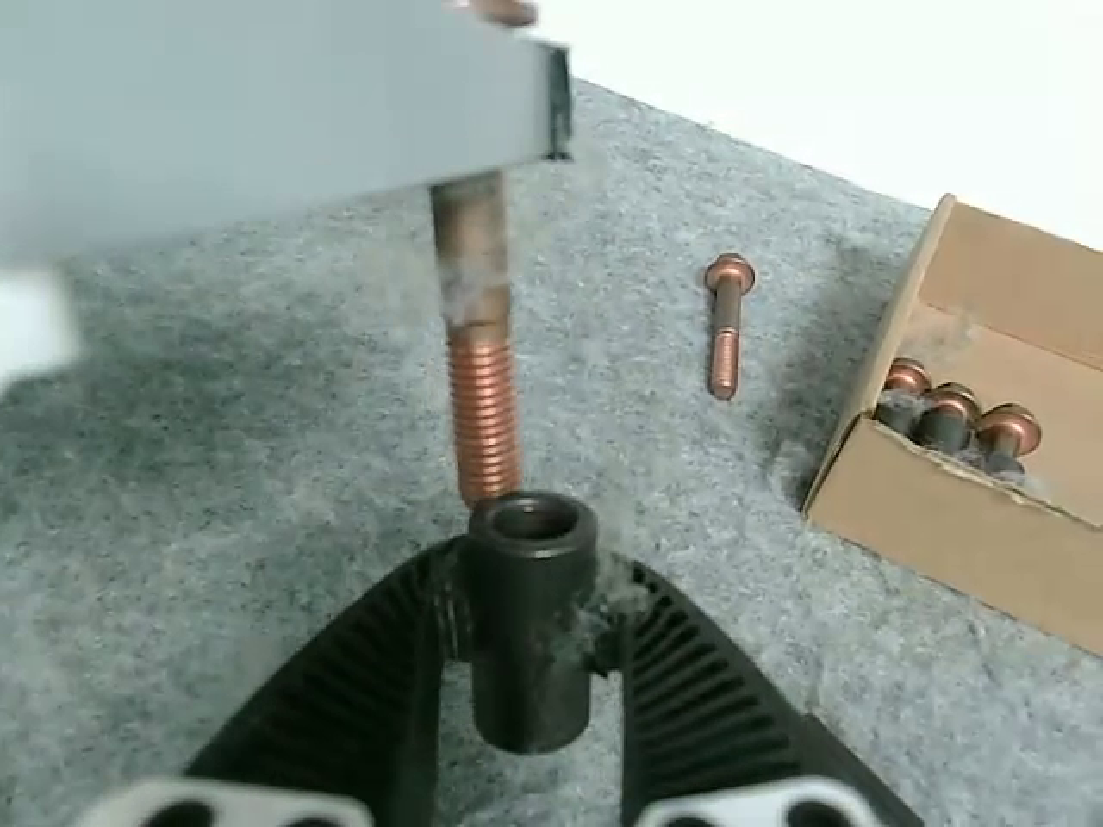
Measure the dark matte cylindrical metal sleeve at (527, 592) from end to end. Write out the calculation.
Actual size ≈ 3.7 cm
Endpoints: (522, 753), (531, 493)
Apparent size = √((531 − 522)² + (753 − 493)²) = 260 px
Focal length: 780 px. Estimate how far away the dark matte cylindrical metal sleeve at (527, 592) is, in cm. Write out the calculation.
Depth = focal length × actual size / apparent size = 780 × 3.7 / 260 = 11.1 cm
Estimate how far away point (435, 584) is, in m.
0.11
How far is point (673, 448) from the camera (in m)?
0.26
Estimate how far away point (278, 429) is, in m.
0.24
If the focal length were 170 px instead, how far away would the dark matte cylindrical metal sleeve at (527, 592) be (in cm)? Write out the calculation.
Depth = focal length × actual size / apparent size = 170 × 3.7 / 260 = 2.4 cm
